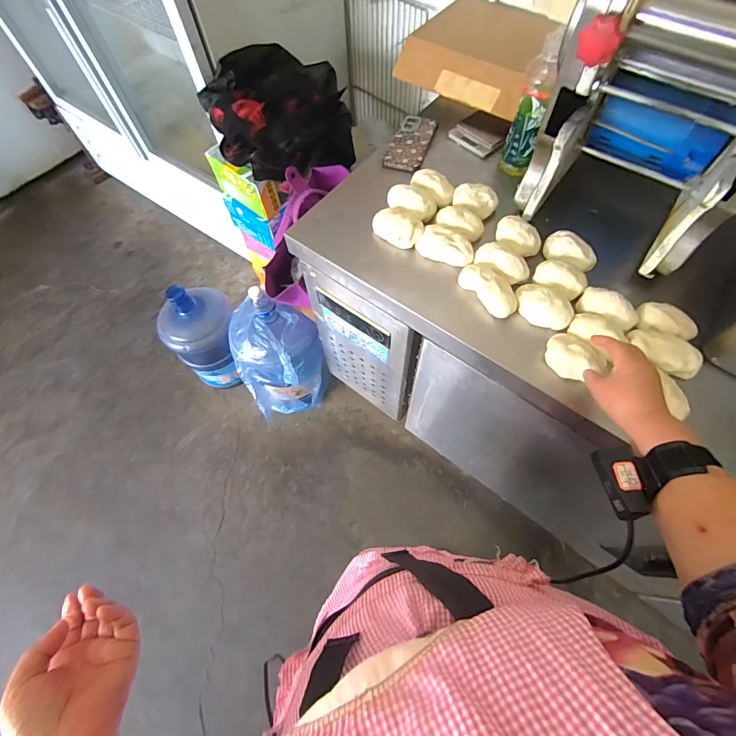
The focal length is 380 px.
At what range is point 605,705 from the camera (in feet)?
0.550

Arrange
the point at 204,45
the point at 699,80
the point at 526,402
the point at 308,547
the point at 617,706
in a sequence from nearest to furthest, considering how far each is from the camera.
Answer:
the point at 617,706 < the point at 699,80 < the point at 526,402 < the point at 204,45 < the point at 308,547

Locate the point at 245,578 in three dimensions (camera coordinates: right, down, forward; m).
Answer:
(-0.384, 0.659, 1.202)

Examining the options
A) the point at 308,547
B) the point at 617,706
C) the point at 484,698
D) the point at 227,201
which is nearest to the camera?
the point at 617,706

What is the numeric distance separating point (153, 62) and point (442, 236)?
2.157 metres

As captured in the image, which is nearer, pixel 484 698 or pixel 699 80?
pixel 484 698

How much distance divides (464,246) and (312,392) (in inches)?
31.79

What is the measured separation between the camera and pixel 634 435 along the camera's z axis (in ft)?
1.363

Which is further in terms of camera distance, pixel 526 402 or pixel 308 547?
pixel 308 547

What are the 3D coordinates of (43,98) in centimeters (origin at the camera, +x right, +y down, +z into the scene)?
(-144.2, -119.8, 171.1)

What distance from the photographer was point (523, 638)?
210mm

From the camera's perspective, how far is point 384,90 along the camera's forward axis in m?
1.253

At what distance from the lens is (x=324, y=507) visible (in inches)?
50.64

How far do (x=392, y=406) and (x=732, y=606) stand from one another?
0.892 metres

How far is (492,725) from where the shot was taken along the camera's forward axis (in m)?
0.175

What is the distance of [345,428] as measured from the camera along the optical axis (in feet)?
4.517

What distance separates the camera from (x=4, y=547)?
128.2cm

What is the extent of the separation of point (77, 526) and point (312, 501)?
79.3 cm

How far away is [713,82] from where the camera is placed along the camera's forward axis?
45.4 centimetres

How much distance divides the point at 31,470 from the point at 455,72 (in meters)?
1.802

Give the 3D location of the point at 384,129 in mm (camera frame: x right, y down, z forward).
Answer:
(48, -690, 1111)

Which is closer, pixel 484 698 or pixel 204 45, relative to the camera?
pixel 484 698

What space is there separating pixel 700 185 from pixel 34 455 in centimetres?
198.9
